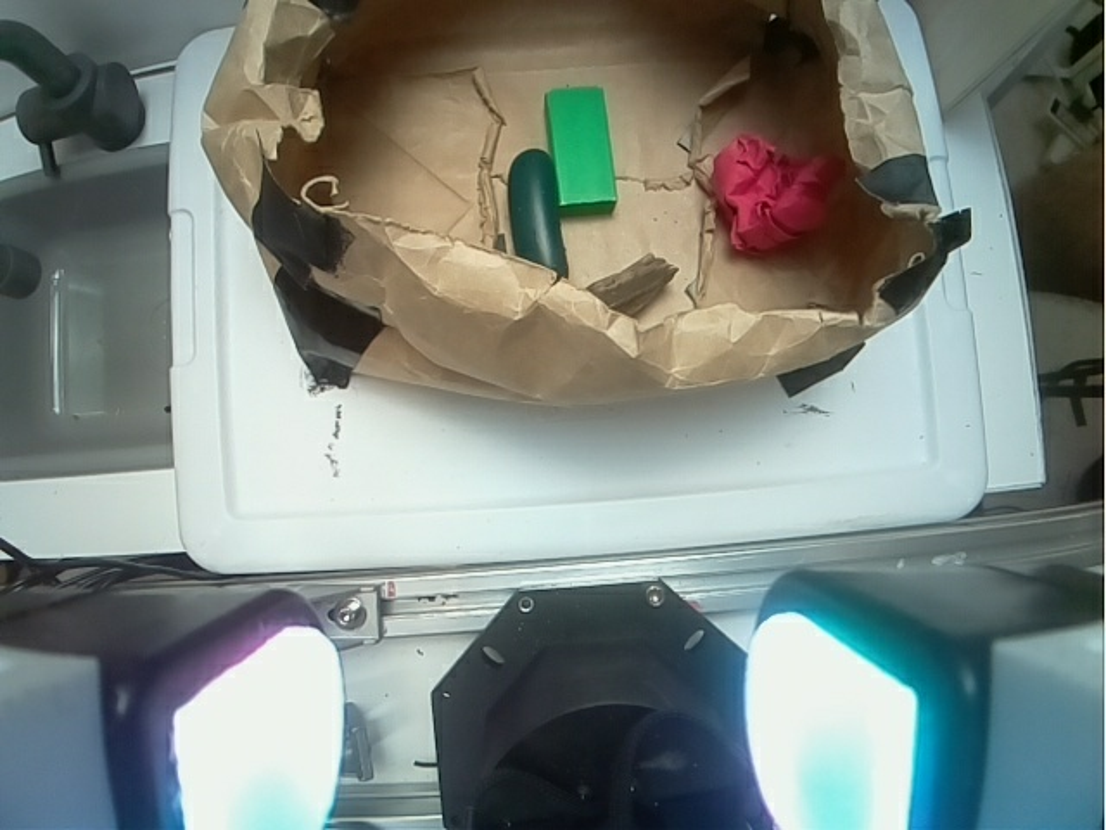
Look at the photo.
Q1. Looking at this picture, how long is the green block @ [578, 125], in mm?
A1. 63 mm

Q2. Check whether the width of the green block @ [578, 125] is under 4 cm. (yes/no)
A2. Yes

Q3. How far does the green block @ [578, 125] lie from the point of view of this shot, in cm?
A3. 27.7 cm

